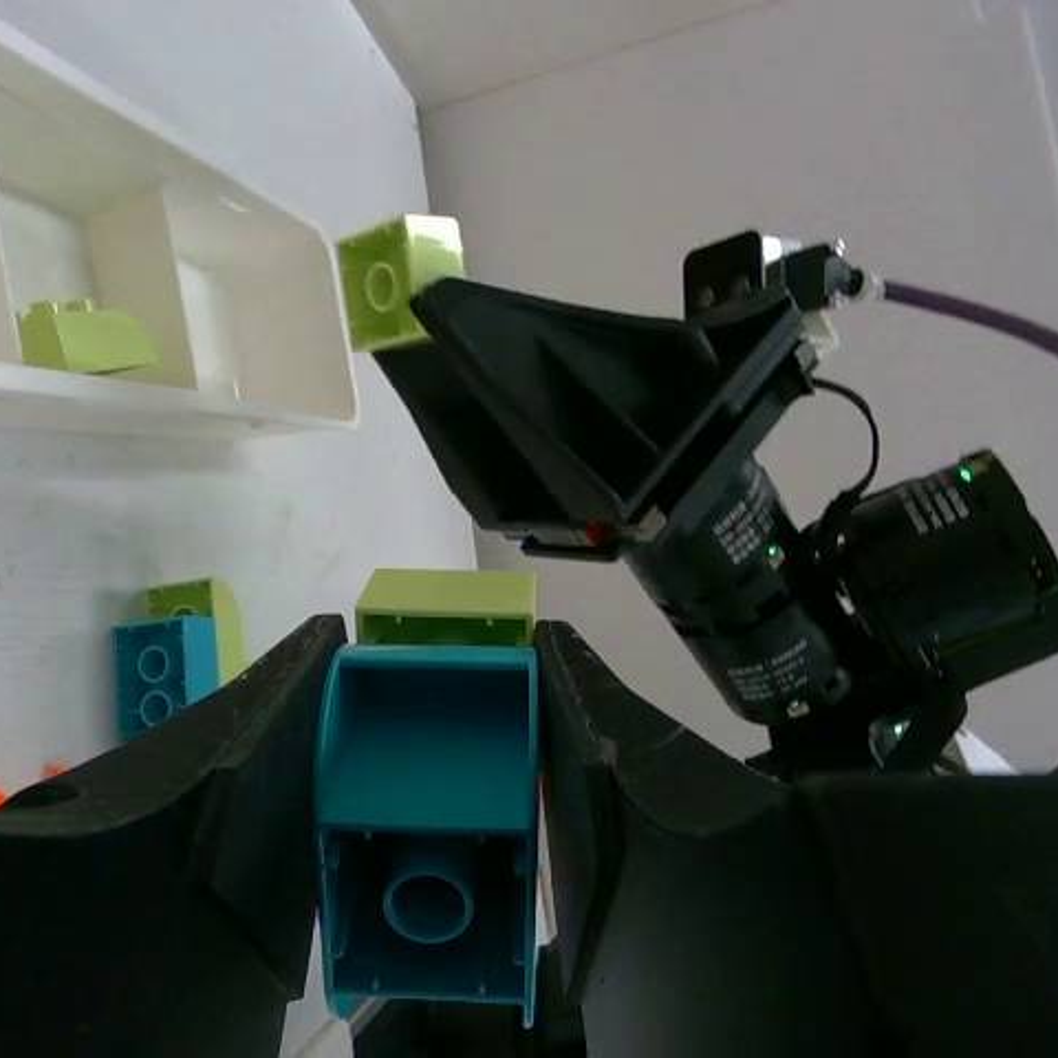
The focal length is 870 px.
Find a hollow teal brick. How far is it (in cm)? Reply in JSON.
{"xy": [430, 827], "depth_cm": 11.1}
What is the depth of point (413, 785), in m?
0.117
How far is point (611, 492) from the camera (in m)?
0.238
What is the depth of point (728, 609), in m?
0.294
